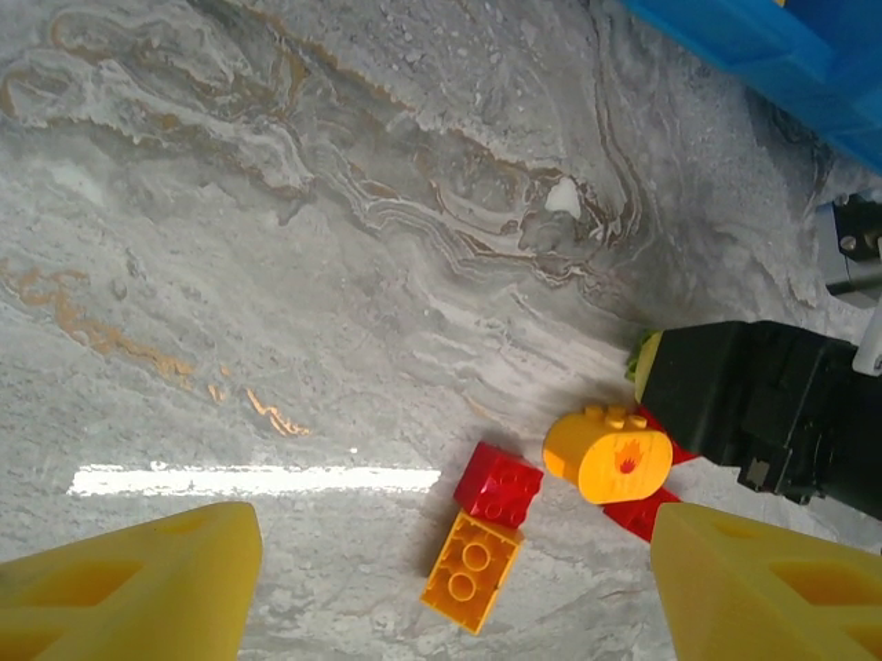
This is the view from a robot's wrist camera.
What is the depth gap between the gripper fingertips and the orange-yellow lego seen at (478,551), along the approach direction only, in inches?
4.7 in
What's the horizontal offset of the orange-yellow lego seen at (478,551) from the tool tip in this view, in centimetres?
right 1.2 cm
